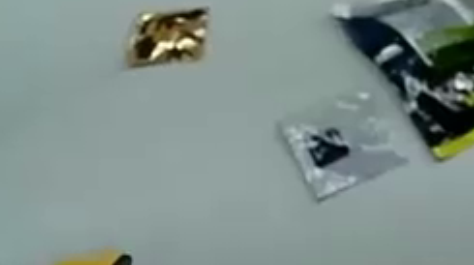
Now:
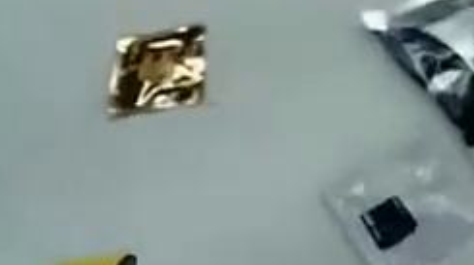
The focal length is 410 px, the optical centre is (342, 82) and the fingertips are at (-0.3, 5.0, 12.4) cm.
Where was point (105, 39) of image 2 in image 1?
[128, 15]
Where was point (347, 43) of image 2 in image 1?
[318, 26]
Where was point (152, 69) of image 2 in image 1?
[164, 35]
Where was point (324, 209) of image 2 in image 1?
[279, 138]
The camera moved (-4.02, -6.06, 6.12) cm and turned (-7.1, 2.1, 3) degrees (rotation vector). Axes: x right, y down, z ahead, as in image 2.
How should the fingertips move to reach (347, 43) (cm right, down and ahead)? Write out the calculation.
Match in image 1: (318, 26)
Lens distortion: small
With the camera's turn undone = (318, 26) rotated by (7.1, -2.1, -3) degrees = (298, -25)
Parallax in y = -25 - 43 = -68 px
Pixels from centre = -25 - 82 = -107 px
Depth = (focal length * move down - pixels from centre * move ahead) / parallax = (410 * (-6.06) - (-107) * 6.12) / (-68) = (-2484.6 - (-654.84)) / (-68) = -1829.76 / (-68) = 26.9 cm
Right of the camera = (x - centre x) * depth / focal length = (347 - 342) * 26.9 / 410 = 0.3 cm
Down from the camera = (y - centre y) * depth / focal length = (43 - 82) * 26.9 / 410 = -2.6 cm
From the fingertips = (right, down, depth) - fingertips = (0.3, -2.6, 26.9) - (-0.3, 5.0, 12.4) = (0.6, -7.6, 14.5) cm
Between the fingers? no
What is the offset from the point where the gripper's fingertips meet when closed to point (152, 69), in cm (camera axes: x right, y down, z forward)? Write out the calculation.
Match in image 1: (164, 35)
Lens distortion: large, but it mostly cancels out here
With the camera's turn undone = (164, 35) rotated by (7.1, -2.1, -3) degrees = (138, -8)
Parallax in y = -8 - 69 = -77 px
Pixels from centre = -8 - 82 = -90 px
Depth = (focal length * move down - pixels from centre * move ahead) / parallax = (410 * (-6.06) - (-90) * 6.12) / (-77) = (-2484.6 - (-550.8)) / (-77) = -1933.8 / (-77) = 25.1 cm
Right of the camera: about -12.6 cm
Down from the camera: about -0.8 cm
From the fingertips = (right, down, depth) - fingertips = (-12.6, -0.8, 25.1) - (-0.3, 5.0, 12.4) = (-12.3, -5.8, 12.7) cm
Between the fingers? no
